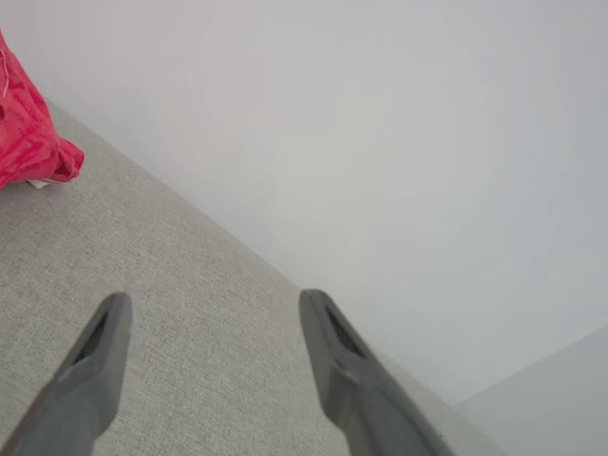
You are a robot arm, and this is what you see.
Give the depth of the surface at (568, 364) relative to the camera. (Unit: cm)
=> 89.5
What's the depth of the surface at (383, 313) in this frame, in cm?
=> 75.0
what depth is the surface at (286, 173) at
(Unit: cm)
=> 59.5
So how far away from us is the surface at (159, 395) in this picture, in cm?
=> 22.8
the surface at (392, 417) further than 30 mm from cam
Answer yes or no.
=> Yes.
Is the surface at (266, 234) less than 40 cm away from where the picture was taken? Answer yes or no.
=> No.
